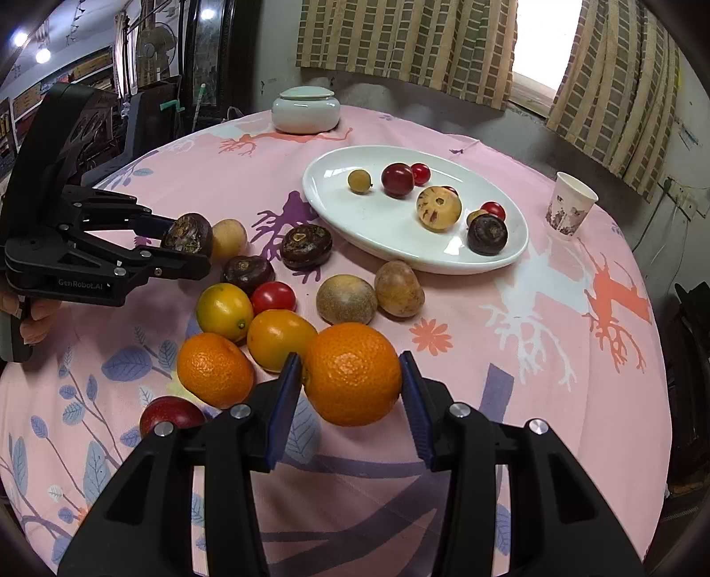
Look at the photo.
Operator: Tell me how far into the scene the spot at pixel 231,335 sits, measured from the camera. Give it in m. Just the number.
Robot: 0.153
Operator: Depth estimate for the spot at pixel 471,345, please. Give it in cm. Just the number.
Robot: 18.6
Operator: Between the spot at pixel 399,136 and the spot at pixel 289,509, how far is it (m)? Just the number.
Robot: 0.550
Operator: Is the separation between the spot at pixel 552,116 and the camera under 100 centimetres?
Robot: yes
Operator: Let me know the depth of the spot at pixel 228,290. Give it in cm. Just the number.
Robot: 15.9
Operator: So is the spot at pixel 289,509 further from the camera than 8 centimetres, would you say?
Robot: yes
